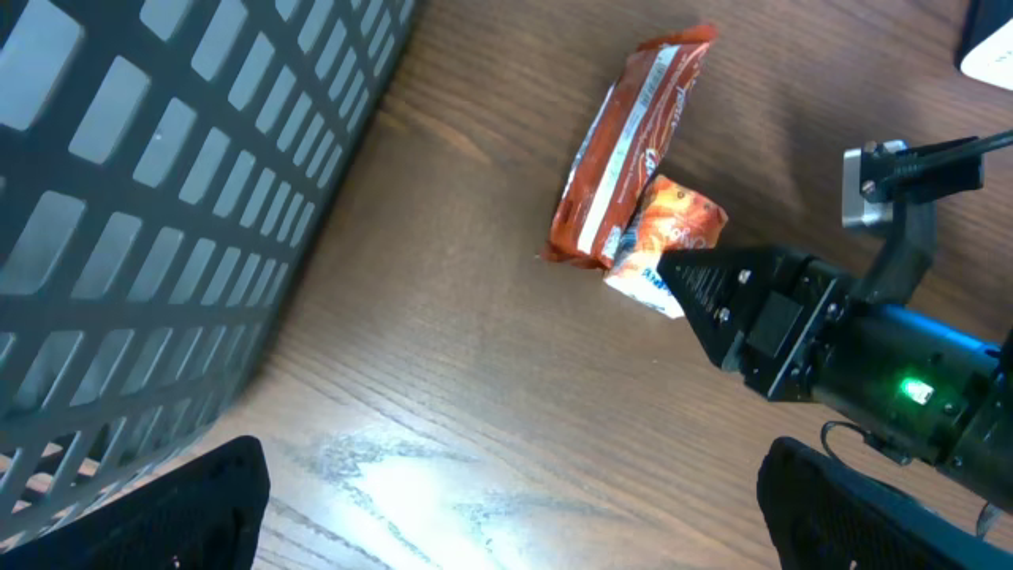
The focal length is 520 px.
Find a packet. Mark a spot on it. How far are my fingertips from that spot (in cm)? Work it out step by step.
Where the fingertips would meet: pixel (505, 468), depth ~ 9.5 cm
Packet: pixel (627, 140), depth ~ 31.1 cm
Forward = object depth - fingertip depth = 31.1 - 9.5 = 21.6 cm
Right of the fingertips ~ 7.2 cm
Down from the fingertips ~ -12.2 cm
Straight-line distance = sqrt(forward**2 + right**2 + down**2) = sqrt(21.6**2 + 7.2**2 + (-12.2)**2) = 25.8 cm
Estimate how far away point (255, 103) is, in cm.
18.4
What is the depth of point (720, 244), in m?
0.341
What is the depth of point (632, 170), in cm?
31.1
